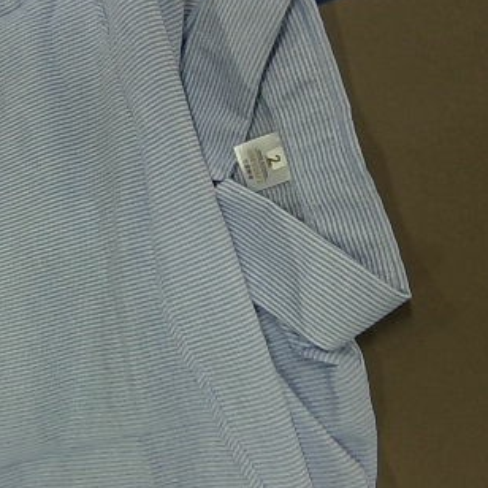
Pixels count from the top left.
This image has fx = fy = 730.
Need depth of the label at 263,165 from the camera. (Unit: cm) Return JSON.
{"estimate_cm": 37.1}
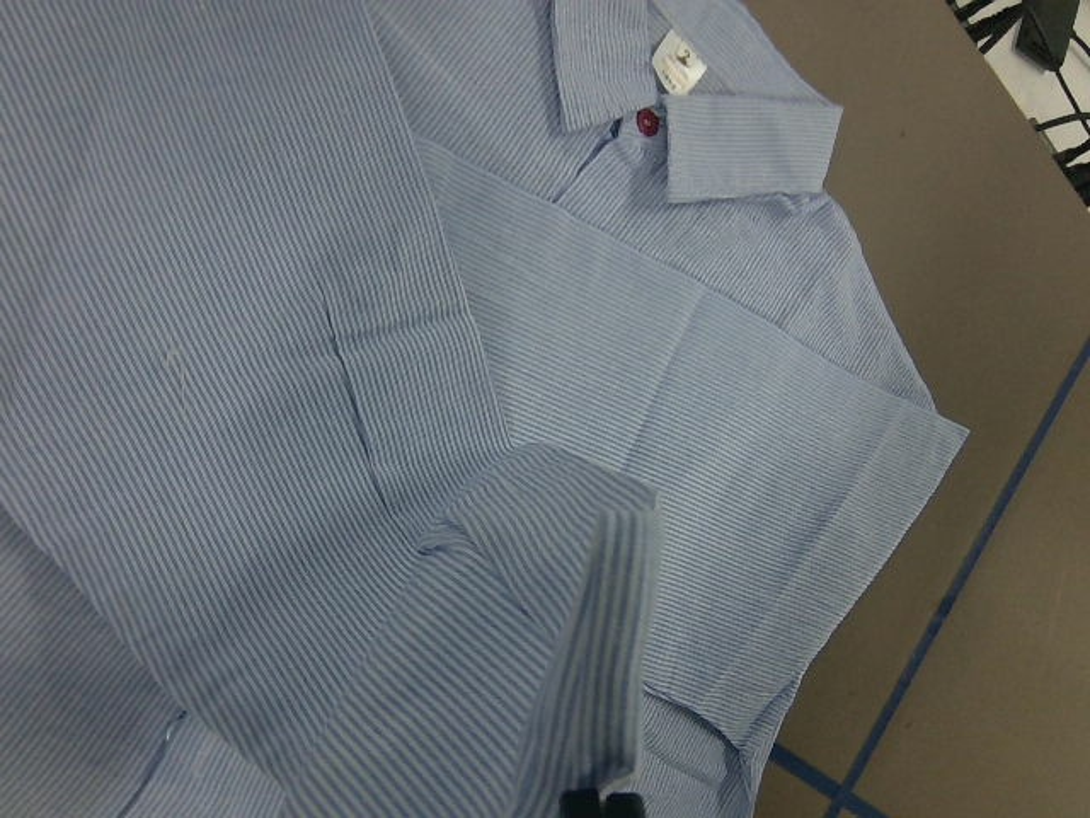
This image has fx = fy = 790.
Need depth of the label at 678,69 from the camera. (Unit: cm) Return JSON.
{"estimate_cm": 37.2}
